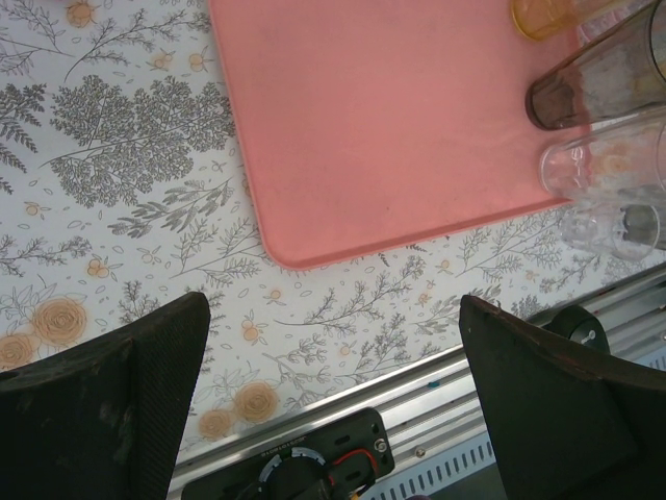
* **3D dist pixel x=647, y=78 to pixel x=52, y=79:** 46 cm.
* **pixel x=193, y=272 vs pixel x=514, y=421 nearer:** Pixel x=514, y=421.
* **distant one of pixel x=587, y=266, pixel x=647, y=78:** Pixel x=587, y=266.
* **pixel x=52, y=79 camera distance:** 32 cm.
